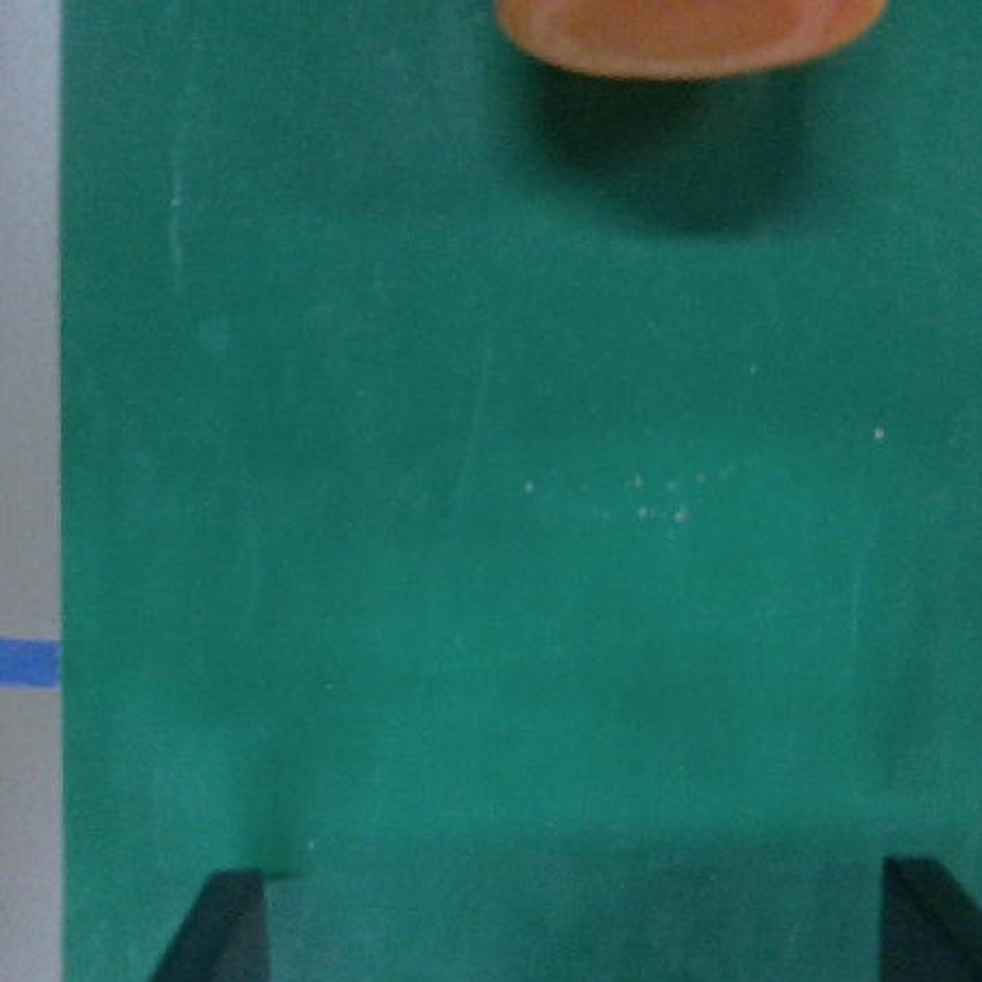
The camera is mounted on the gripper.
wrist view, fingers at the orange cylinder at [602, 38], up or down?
Up.

